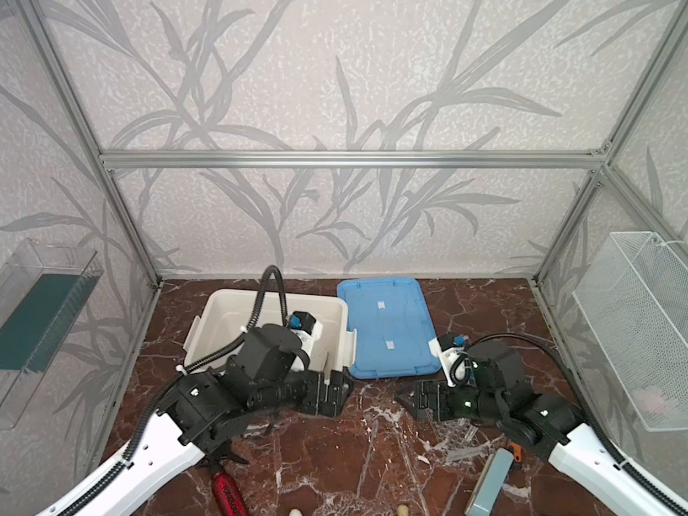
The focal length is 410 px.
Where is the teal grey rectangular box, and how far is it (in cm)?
(479, 506), 78.0 cm
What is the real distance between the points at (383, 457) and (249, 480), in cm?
29.1
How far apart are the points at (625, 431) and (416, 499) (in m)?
0.529
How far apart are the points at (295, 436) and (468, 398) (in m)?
0.431
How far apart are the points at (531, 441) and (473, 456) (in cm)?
39.0
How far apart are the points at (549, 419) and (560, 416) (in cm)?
1.6
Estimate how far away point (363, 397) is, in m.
0.983
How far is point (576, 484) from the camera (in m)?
0.515
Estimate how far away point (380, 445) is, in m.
0.909
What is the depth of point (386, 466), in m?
0.875
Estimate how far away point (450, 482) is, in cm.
85.5
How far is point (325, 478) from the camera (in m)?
0.863
